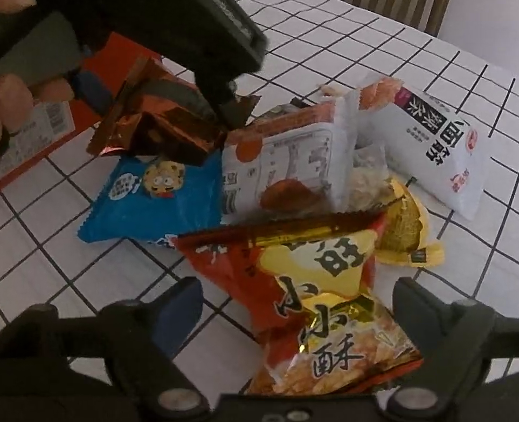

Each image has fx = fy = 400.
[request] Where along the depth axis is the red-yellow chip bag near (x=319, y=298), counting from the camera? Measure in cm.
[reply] 13.9 centimeters.
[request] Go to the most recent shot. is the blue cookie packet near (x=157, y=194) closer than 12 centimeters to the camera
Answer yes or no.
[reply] No.
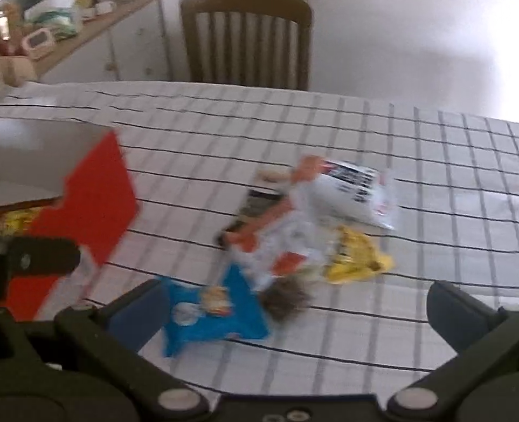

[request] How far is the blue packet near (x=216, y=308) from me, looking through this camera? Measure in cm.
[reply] 29.4 centimeters.
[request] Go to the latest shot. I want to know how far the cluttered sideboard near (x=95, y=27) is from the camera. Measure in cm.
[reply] 89.3 centimeters.
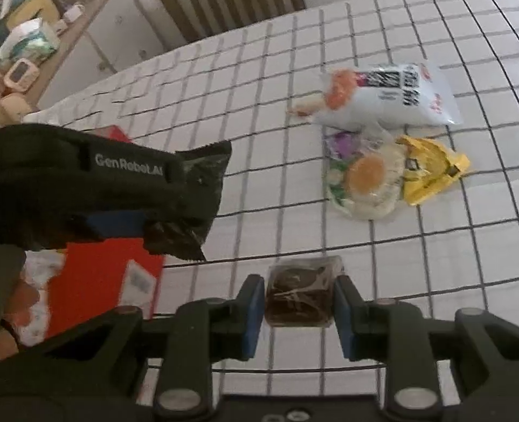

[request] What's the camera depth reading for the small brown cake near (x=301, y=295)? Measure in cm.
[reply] 12.7 centimeters.
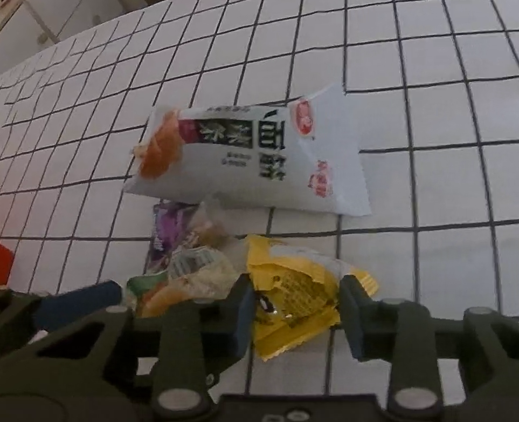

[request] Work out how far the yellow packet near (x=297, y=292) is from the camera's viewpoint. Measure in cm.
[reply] 13.7 centimeters.
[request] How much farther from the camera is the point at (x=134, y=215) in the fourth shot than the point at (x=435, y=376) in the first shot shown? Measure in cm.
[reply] 18.9 centimeters.
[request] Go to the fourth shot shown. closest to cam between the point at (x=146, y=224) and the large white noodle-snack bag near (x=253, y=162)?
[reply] The large white noodle-snack bag near (x=253, y=162).
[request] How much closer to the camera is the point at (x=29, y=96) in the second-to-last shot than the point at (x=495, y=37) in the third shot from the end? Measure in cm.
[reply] 24.2 centimeters.
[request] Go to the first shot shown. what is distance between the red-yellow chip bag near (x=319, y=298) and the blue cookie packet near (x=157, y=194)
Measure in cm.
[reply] 10.5 centimeters.
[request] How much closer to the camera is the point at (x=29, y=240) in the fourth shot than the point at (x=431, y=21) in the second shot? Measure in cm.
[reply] 69.6 centimeters.
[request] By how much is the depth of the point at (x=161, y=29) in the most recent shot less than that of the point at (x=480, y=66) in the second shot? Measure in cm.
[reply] 67.3 centimeters.
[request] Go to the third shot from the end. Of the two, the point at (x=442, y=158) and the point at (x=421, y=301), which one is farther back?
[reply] The point at (x=442, y=158).
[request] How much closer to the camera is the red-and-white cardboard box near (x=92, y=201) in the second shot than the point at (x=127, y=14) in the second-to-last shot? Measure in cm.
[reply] 67.7 centimeters.
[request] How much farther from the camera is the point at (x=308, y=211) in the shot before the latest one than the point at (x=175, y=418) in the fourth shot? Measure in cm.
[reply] 26.8 centimeters.
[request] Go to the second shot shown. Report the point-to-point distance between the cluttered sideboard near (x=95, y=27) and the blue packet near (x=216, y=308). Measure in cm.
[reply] 89.6 centimeters.
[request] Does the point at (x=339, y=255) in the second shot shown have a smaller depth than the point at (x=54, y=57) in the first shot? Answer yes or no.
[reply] No.
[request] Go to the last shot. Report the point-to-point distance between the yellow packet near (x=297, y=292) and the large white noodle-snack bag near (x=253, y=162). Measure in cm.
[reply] 7.6 centimeters.
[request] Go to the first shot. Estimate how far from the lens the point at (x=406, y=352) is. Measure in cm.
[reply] 15.8 centimeters.
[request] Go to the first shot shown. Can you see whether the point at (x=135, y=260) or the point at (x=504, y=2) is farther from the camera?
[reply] The point at (x=504, y=2).
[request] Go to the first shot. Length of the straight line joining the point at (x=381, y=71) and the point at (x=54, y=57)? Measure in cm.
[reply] 30.9 centimeters.
